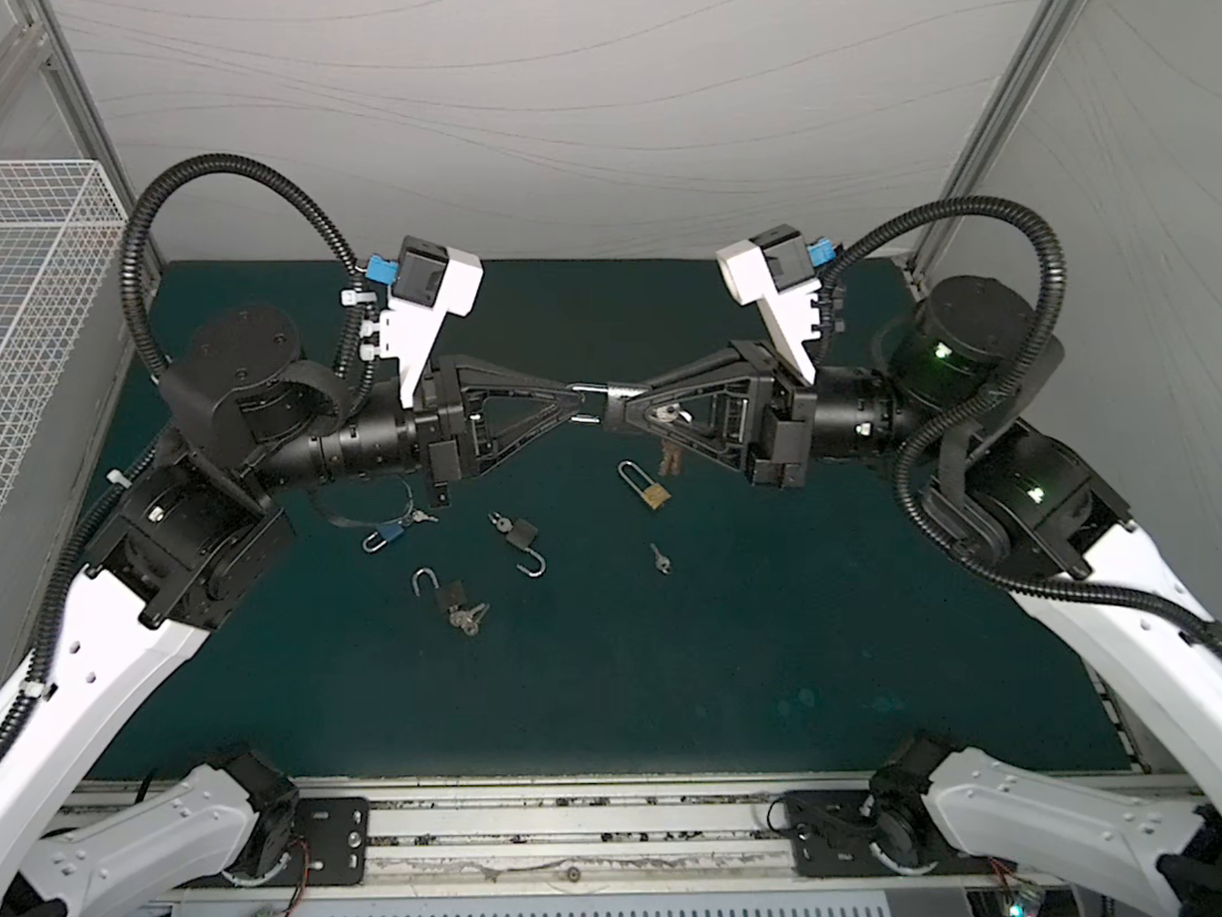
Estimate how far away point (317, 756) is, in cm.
83.1
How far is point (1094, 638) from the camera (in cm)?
44.0
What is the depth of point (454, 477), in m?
0.46
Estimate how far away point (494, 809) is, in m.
0.78
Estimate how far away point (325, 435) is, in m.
0.47
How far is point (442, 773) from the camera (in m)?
0.79
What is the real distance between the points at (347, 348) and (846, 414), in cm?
29.7
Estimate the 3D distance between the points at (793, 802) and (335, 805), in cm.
43.6
